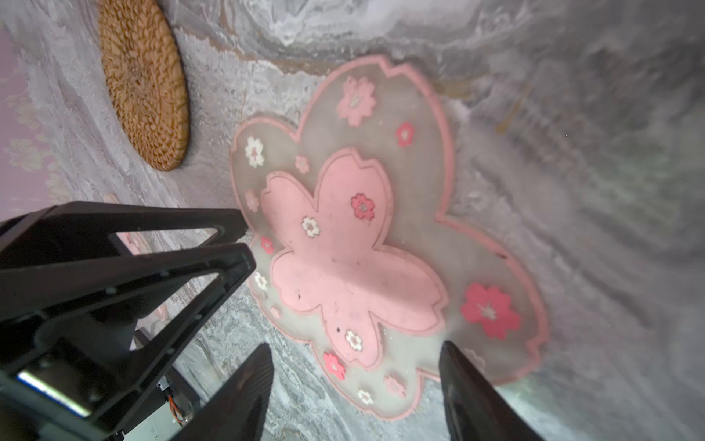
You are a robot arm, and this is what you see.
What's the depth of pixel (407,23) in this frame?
approximately 74mm
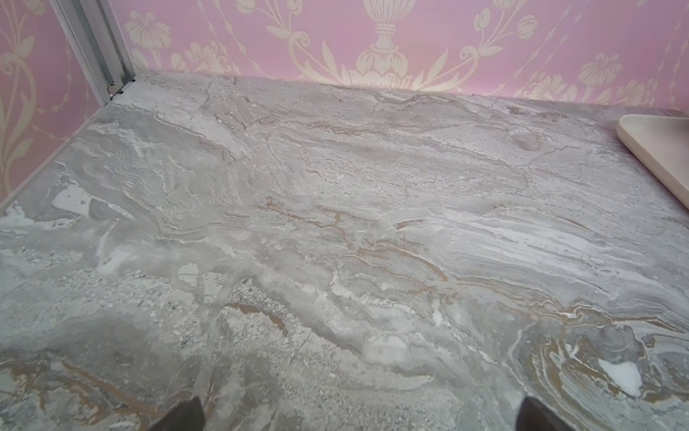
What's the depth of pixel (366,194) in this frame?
approximately 257mm
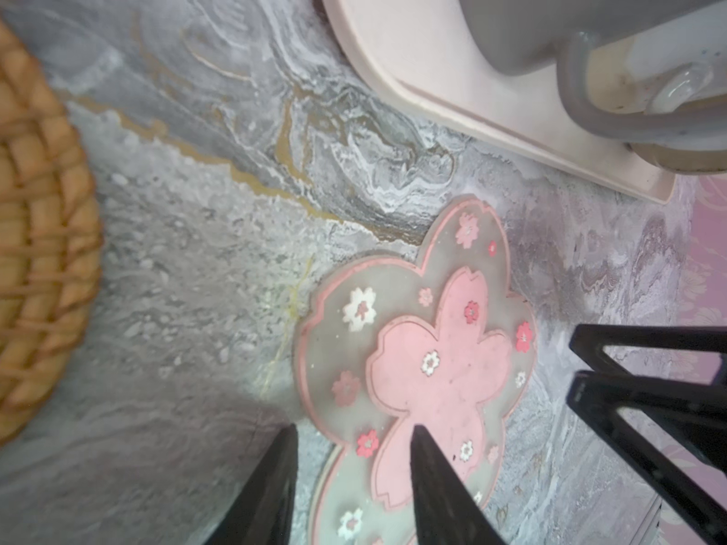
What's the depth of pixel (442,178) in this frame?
approximately 127mm
